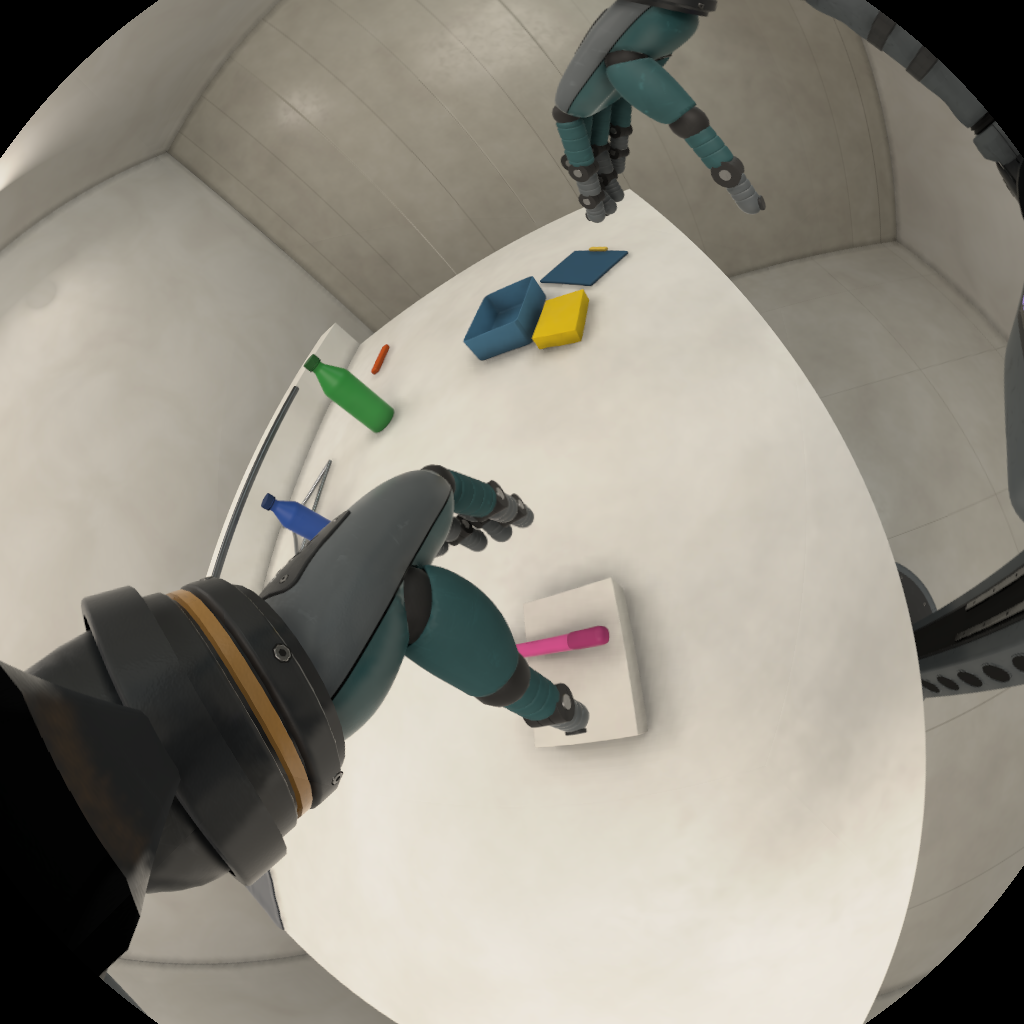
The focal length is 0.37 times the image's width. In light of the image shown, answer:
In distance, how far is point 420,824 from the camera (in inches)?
11.97

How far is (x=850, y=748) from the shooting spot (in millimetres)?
152

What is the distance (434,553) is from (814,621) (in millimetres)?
286

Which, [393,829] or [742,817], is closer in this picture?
[742,817]

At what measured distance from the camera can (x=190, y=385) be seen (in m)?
1.000

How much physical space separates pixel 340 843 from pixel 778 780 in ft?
1.742

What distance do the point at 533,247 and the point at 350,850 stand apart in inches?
51.65

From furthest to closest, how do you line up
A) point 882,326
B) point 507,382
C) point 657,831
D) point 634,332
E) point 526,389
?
point 882,326
point 507,382
point 526,389
point 634,332
point 657,831

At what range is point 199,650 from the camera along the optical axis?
44 millimetres

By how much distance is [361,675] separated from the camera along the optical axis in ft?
0.232

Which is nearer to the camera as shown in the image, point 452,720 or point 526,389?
point 452,720

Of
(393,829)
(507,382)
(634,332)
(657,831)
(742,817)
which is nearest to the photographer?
(742,817)

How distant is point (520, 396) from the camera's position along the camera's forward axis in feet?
1.767

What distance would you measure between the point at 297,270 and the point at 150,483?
1417 millimetres

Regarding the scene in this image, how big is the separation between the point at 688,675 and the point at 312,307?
2.186 m

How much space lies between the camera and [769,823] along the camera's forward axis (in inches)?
6.28

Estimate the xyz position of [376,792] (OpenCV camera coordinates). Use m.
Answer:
(-0.168, 0.347, 0.352)

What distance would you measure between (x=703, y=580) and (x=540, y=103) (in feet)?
6.159

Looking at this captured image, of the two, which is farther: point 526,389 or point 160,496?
point 160,496

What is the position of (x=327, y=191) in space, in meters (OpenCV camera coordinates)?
(-0.905, -1.572, 1.201)

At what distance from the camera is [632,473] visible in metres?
0.374

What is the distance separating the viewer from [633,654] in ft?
0.923

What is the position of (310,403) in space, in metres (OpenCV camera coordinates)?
(-0.647, -0.349, 1.052)
